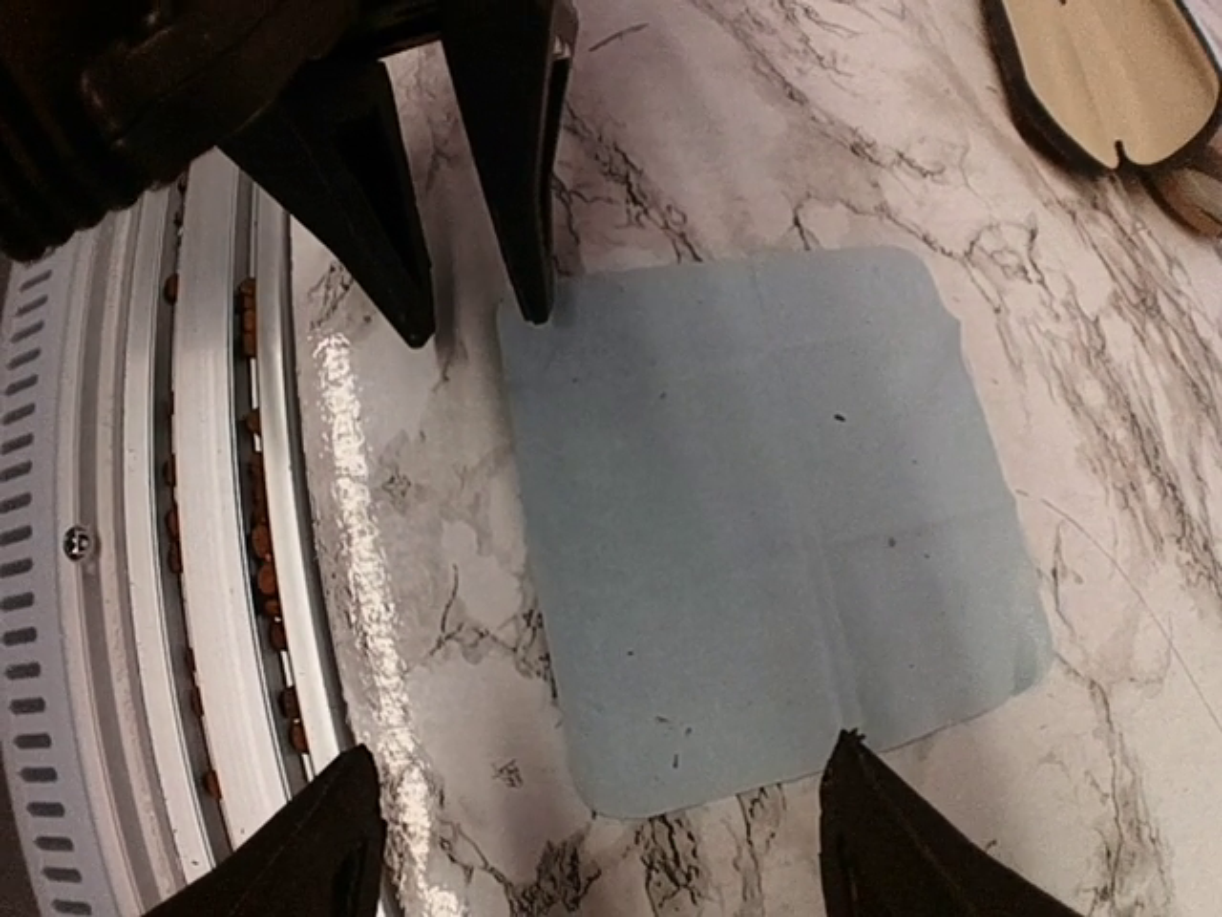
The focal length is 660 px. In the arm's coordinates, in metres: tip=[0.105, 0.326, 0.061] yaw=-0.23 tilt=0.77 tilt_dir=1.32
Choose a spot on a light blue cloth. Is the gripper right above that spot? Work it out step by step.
Light blue cloth: pixel (778, 558)
Going straight down, the gripper lands at: (595, 747)
Gap right in the picture ~ 0.045 m
Gap up in the picture ~ 0.044 m
Picture right, in the arm's axes = (cos(yaw), sin(yaw)) = (cos(-0.23), sin(-0.23)) = (0.974, -0.228)
Picture up, in the arm's axes = (-sin(yaw), cos(yaw)) = (0.228, 0.974)
Move = gap right * picture right + gap up * picture up = 0.045 * (0.974, -0.228) + 0.044 * (0.228, 0.974) = (0.054, 0.033) m
Goal = tip + move = (0.105, 0.326) + (0.054, 0.033) = (0.159, 0.359) m
Length of the move = sqrt(0.054**2 + 0.033**2) = 0.063 m
Lined up (within 0.02 m)? 0.063 >= 0.02, so no
